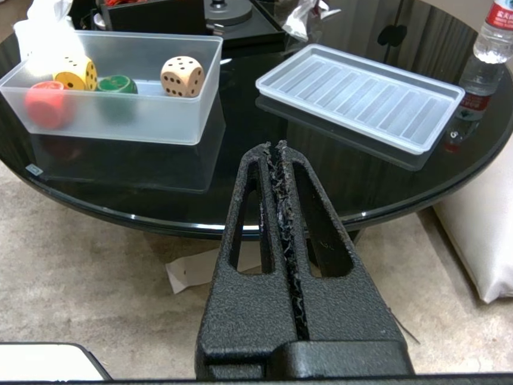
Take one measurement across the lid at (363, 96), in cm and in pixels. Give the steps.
Physical size ≈ 26.4 cm
Opposite edges: (275, 67), (445, 124)
Size in the image = √((445 - 275)² + (124 - 67)²) = 179 px
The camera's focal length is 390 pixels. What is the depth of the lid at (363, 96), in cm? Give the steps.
Depth = focal length × physical size / size in the image = 390 × 26.4 / 179 = 57.5 cm
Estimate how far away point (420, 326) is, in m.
0.74
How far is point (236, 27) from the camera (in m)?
0.77
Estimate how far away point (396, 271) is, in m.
0.84
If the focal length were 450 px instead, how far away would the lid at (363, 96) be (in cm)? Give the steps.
Depth = focal length × physical size / size in the image = 450 × 26.4 / 179 = 66.4 cm
